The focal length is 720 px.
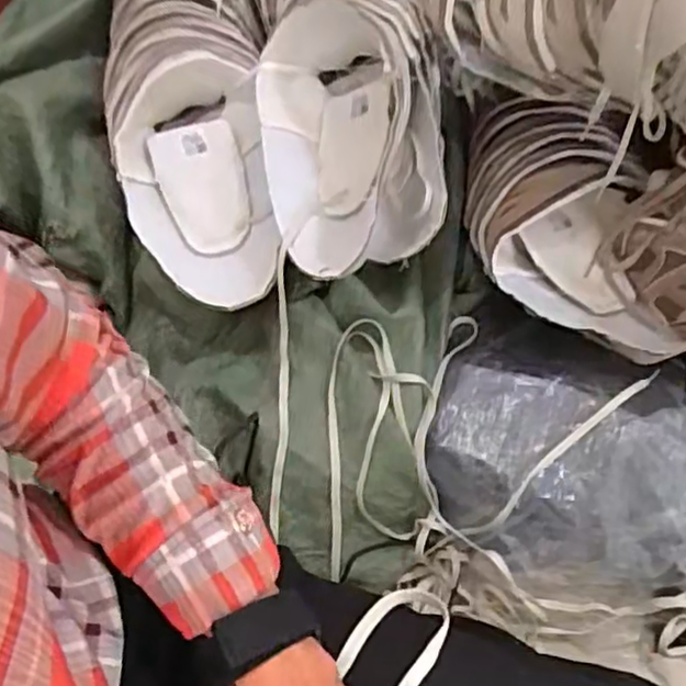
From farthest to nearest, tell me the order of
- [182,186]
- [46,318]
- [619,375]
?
[182,186], [619,375], [46,318]

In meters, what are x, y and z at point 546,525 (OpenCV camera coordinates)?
(0.192, 0.172, 0.652)

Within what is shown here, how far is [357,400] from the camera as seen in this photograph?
2.308 ft

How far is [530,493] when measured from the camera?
2.133ft

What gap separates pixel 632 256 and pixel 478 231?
151 millimetres

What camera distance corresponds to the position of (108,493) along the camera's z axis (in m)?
0.32

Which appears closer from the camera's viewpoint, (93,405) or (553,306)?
(93,405)

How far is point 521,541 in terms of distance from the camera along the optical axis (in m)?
0.66

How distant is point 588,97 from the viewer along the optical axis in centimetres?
70.2

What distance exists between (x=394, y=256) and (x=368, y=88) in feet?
0.50

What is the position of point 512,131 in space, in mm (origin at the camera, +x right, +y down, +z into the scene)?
(175, -209, 777)

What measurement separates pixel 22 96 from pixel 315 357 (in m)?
0.38

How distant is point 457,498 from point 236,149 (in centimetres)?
40.6

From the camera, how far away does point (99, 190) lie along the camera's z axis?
78.1cm

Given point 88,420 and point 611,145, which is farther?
point 611,145

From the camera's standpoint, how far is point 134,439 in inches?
12.76

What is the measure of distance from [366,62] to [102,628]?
22.37 inches

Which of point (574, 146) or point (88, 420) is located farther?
point (574, 146)

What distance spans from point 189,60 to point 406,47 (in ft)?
0.69

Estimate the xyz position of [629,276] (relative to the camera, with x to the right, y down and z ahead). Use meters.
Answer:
(0.274, -0.060, 0.697)

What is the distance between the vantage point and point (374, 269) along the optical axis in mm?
714

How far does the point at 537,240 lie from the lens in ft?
2.41

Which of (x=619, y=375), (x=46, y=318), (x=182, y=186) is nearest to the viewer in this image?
(x=46, y=318)
